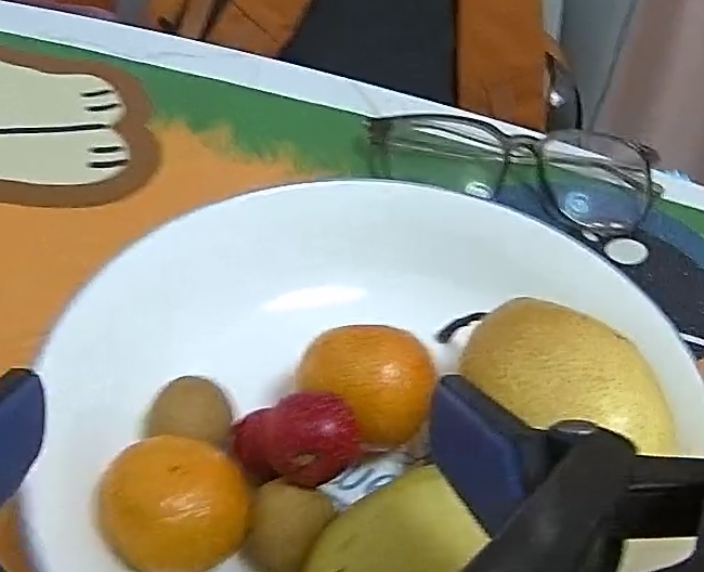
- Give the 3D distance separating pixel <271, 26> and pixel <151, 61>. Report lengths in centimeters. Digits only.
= 20.1
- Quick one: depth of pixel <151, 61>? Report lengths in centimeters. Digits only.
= 42.0
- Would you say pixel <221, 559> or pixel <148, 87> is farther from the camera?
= pixel <148, 87>
